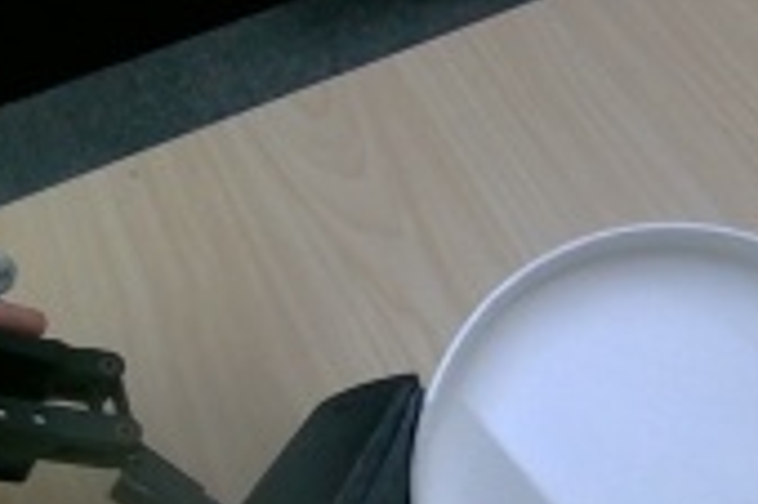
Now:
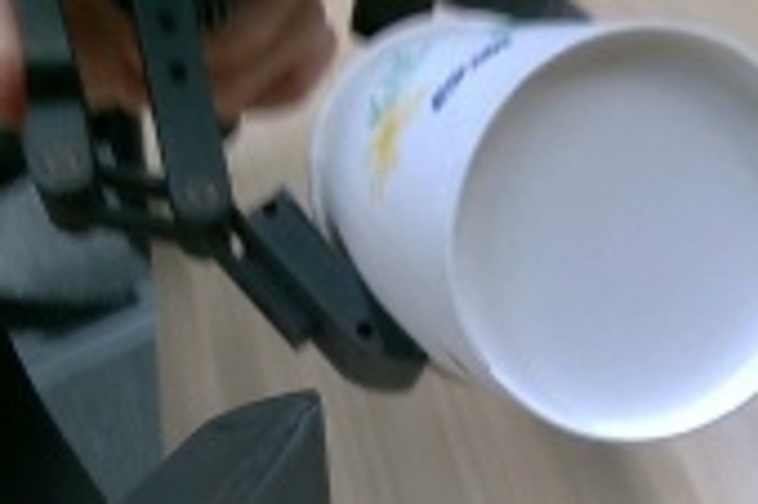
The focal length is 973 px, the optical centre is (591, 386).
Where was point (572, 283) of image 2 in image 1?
out of view
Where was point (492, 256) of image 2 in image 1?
out of view
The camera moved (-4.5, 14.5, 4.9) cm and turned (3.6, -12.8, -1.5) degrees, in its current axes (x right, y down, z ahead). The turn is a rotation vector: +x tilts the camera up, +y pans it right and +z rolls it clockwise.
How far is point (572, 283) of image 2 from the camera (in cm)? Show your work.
In image 1: out of view, so can't triangulate
Depth ~ 12.2 cm
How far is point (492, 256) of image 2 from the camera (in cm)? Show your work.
In image 1: out of view, so can't triangulate
Depth ~ 11.7 cm
